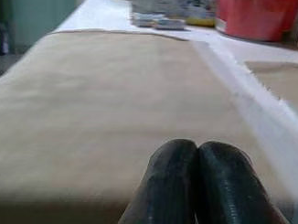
distance from the surface at 290,70 to the surface at 244,198 (cm):
32.6
the surface at 200,104 → the surface at 293,165 length (cm):
8.8
the surface at 71,80-the surface at 293,165 closer to camera:
surface at 293,165
